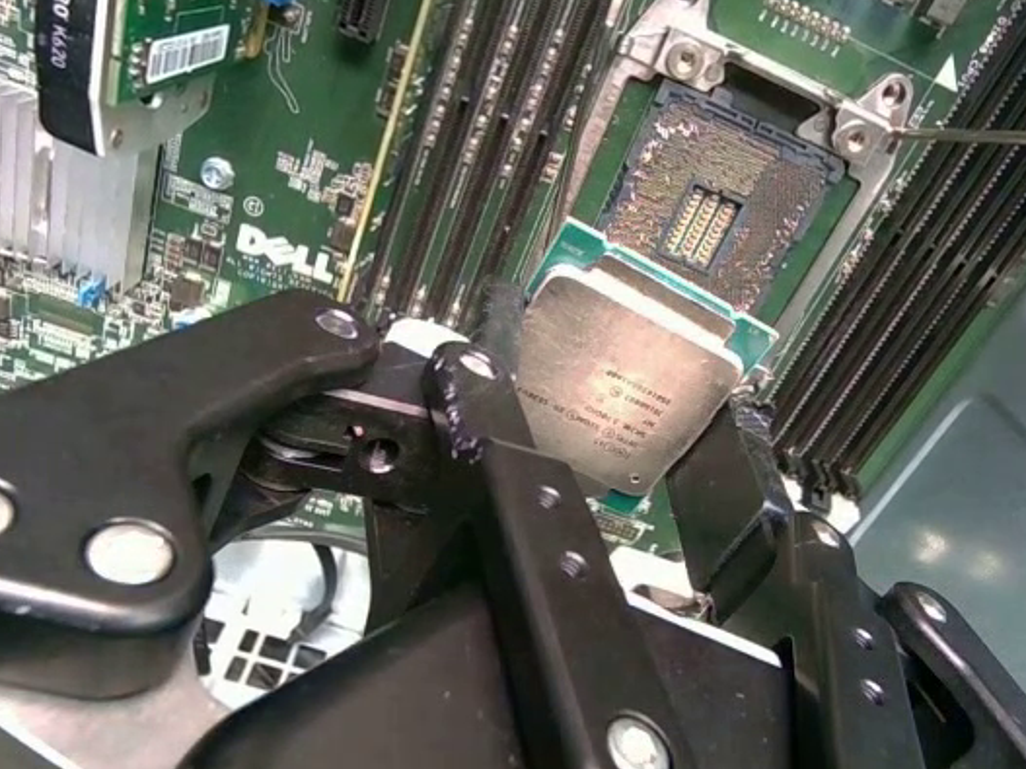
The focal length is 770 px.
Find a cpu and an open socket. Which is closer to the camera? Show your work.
Cpu: pixel (643, 374), depth: about 13.5 cm
Open socket: pixel (719, 191), depth: about 19.6 cm
Depths: 13.5 < 19.6
Answer: cpu
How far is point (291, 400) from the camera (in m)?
0.095
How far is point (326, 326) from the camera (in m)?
0.103
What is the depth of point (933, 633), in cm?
10.7
